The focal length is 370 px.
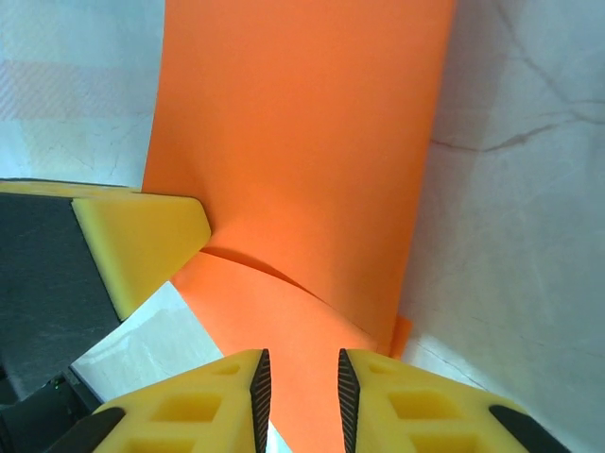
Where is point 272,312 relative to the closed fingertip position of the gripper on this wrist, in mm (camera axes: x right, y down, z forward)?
(-11, -4, 42)

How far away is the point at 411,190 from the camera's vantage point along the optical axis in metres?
0.093

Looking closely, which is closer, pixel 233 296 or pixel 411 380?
pixel 411 380

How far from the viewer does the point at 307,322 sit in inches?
4.91

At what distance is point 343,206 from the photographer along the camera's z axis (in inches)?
4.17

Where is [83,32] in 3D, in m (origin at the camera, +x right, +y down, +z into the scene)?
(-0.114, -0.104, 0.195)

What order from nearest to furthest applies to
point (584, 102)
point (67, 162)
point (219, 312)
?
1. point (584, 102)
2. point (219, 312)
3. point (67, 162)

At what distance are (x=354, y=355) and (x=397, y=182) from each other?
44 millimetres

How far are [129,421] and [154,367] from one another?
204mm

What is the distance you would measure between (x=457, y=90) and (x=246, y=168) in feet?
0.233

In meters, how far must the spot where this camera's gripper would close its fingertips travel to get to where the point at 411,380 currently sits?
0.030

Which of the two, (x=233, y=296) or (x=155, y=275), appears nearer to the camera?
(x=155, y=275)

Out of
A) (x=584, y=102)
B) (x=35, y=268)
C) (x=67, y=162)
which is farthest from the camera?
(x=67, y=162)

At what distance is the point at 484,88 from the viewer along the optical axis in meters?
0.076

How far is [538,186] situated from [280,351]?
10.0 centimetres

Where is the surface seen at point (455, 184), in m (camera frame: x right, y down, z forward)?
(0.036, -0.010, 0.085)

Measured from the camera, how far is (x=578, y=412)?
0.260ft

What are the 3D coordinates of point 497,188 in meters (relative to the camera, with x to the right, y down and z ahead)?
(0.043, -0.009, 0.079)

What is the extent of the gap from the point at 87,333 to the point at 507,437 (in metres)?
0.099

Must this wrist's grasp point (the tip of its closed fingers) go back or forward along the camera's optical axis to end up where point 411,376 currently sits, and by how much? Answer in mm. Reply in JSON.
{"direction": "back", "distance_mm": 20}

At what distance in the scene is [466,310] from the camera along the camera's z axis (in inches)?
3.56

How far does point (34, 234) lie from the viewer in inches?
3.65

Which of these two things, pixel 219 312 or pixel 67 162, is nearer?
pixel 219 312

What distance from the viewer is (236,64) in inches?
4.70

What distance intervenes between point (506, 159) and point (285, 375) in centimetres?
10.4

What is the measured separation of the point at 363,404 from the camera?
2.50 inches

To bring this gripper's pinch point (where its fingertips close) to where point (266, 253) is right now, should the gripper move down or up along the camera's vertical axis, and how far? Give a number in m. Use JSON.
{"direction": "up", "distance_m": 0.026}
